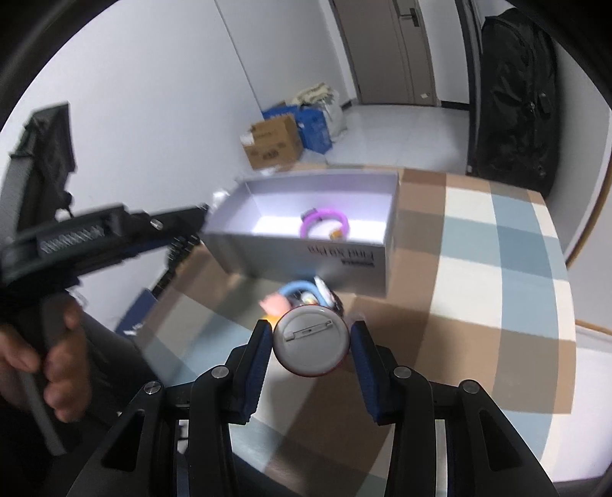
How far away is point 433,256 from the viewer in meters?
0.198

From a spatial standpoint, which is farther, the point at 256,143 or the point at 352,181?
the point at 256,143

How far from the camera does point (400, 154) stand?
1160 millimetres

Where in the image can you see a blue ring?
(296, 289)

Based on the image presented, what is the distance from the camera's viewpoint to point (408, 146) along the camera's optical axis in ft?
3.973

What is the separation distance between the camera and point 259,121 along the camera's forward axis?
46.56 inches

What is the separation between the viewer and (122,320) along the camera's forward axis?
0.721m

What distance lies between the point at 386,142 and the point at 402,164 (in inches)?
13.03

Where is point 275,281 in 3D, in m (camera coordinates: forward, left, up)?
(0.229, 0.036, -0.015)

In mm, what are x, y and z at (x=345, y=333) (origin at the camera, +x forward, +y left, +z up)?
(116, -17, -34)

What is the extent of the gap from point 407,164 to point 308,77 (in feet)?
3.781

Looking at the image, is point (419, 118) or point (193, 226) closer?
point (193, 226)

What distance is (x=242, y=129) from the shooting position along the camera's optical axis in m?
1.105

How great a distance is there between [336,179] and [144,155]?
940mm

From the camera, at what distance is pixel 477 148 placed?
419 mm

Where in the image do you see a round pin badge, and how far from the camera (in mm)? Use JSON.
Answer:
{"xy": [310, 340], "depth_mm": 115}

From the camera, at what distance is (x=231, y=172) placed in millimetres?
1129

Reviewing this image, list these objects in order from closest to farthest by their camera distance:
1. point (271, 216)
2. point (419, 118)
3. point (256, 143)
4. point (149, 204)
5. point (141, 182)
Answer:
point (271, 216) < point (141, 182) < point (149, 204) < point (256, 143) < point (419, 118)

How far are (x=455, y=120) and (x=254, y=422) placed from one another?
2209mm
